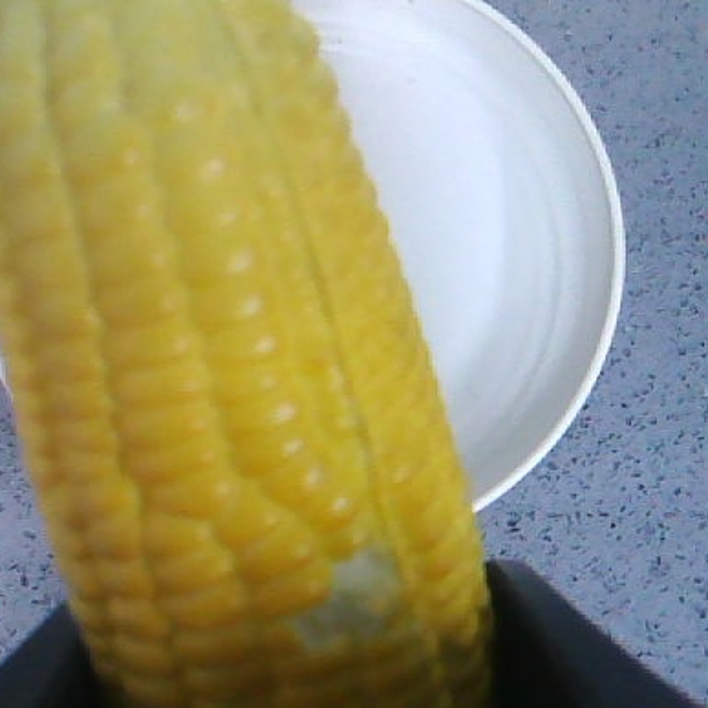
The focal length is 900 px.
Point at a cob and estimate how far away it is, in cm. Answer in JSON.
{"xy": [236, 439], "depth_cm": 8.3}
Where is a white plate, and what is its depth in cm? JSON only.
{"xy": [476, 136], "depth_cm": 29.7}
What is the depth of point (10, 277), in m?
0.09
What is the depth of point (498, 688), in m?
0.09
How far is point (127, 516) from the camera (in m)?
0.09
